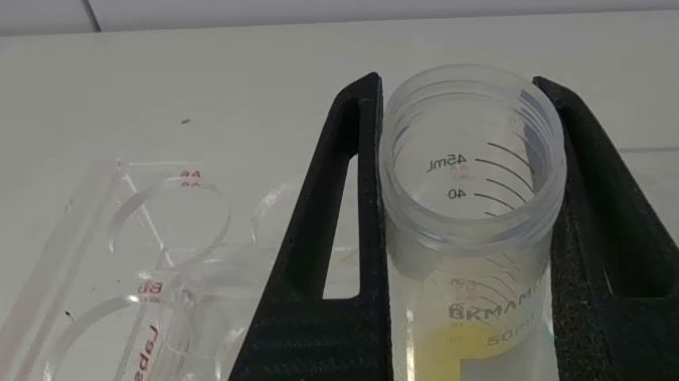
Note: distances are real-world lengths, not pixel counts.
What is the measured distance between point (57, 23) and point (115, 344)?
225mm

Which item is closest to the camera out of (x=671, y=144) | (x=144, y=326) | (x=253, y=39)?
(x=144, y=326)

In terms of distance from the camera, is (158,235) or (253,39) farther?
(253,39)

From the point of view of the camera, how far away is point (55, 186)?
0.296 metres

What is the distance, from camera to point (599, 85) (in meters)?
0.295

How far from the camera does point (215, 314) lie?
0.788 ft

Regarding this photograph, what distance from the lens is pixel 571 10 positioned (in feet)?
1.106

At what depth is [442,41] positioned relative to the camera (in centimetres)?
33.5

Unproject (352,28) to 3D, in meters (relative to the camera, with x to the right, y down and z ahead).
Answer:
(0.008, -0.090, 0.353)

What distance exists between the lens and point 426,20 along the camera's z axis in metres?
0.350

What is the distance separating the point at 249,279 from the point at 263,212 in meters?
0.033

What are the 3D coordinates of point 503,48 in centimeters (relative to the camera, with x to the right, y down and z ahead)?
(8.5, -7.3, 32.4)

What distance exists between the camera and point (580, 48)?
31.6 centimetres

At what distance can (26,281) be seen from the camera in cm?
26.3

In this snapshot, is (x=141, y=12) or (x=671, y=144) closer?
(x=671, y=144)

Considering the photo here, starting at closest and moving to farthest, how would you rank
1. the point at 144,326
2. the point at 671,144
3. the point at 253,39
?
the point at 144,326, the point at 671,144, the point at 253,39

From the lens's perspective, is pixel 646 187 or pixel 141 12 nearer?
pixel 646 187

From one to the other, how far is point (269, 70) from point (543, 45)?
0.469 ft

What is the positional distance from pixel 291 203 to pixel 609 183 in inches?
7.39

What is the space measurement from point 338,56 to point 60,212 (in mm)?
149

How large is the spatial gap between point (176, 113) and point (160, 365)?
0.133 metres

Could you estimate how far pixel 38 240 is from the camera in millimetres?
276

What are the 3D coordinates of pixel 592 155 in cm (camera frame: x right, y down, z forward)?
(4.0, -0.5, 9.8)
